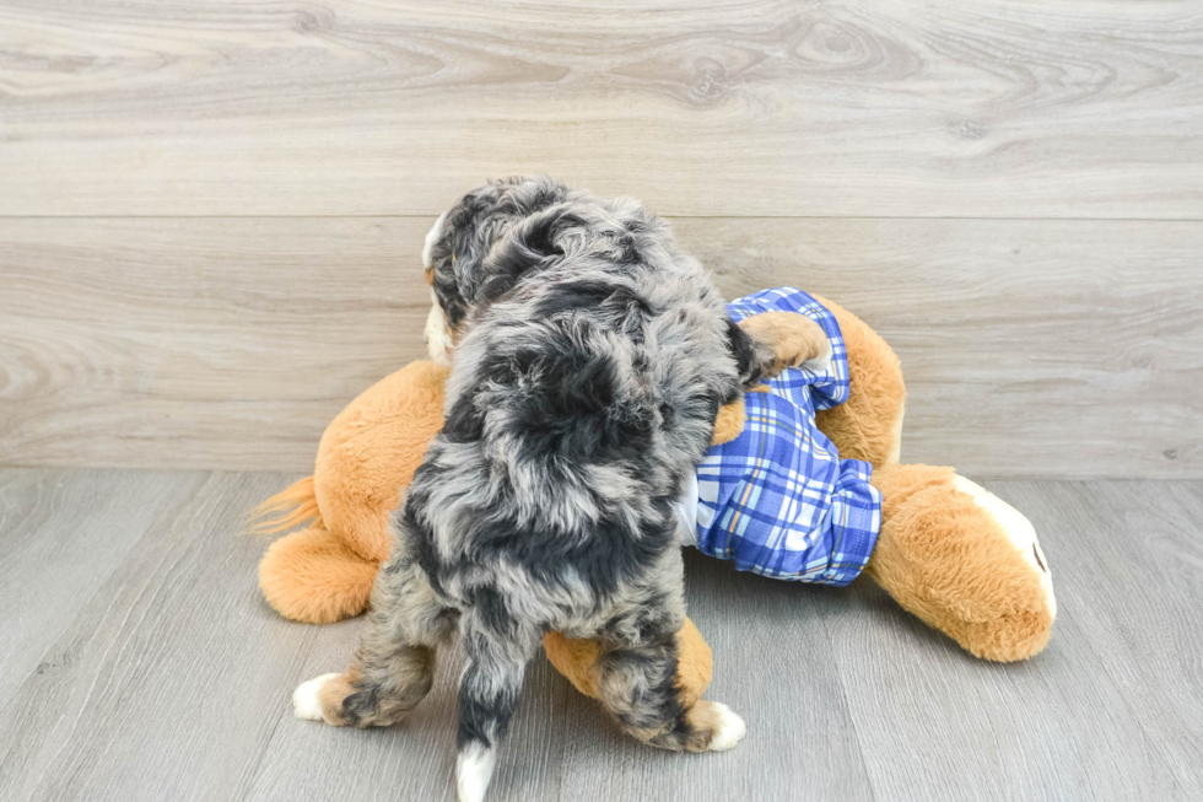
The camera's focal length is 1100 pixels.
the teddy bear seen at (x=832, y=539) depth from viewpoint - 0.619 metres
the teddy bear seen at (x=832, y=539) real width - 0.227 metres
